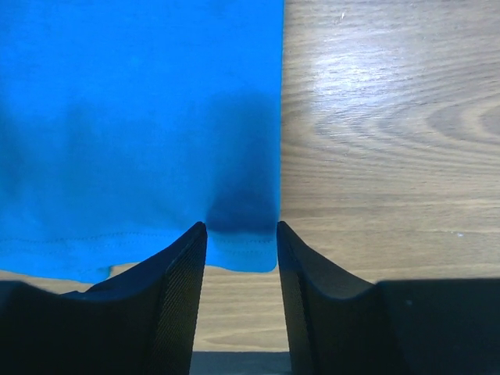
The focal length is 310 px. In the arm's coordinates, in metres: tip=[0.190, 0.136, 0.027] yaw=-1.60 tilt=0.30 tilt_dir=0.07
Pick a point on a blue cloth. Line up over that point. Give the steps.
Blue cloth: pixel (139, 105)
Where the gripper would land: (241, 221)
Offset right in the image ≈ -0.040 m
Offset up in the image ≈ 0.059 m
Image right, in the arm's axes = (cos(yaw), sin(yaw)) = (cos(-1.60), sin(-1.60)) = (-0.029, -1.000)
Image up, in the arm's axes = (-sin(yaw), cos(yaw)) = (1.000, -0.029)
Move = offset right · image right + offset up · image up = -0.040 · (-0.029, -1.000) + 0.059 · (1.000, -0.029) = (0.060, 0.038) m
New position = tip + move = (0.190, 0.136) + (0.060, 0.038) = (0.250, 0.174) m
Distance to move = √(0.060² + 0.038²) = 0.071 m
Lined up before moving (within 0.02 m)? 0.071 ≥ 0.02, so no
